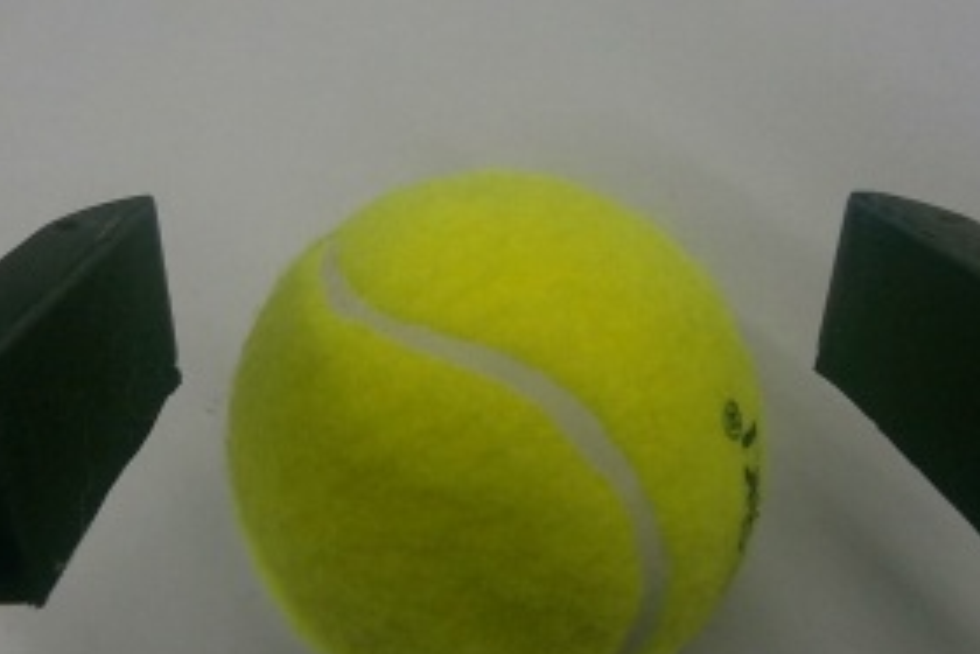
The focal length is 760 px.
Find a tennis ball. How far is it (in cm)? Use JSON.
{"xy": [491, 424], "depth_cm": 6.9}
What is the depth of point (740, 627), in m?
0.114
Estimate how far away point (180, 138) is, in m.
0.176
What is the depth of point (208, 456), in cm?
14.4
